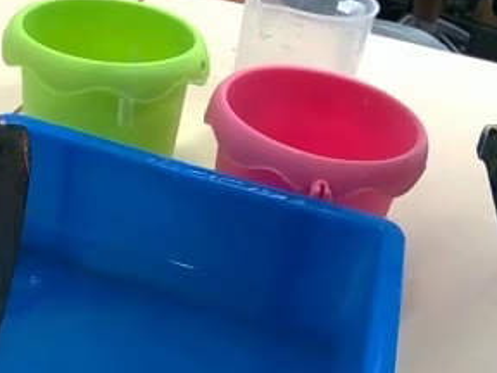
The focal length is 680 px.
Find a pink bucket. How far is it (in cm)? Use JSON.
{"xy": [318, 133], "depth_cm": 39.7}
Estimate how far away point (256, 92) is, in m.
0.38
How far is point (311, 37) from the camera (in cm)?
43.1
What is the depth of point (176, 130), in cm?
40.3
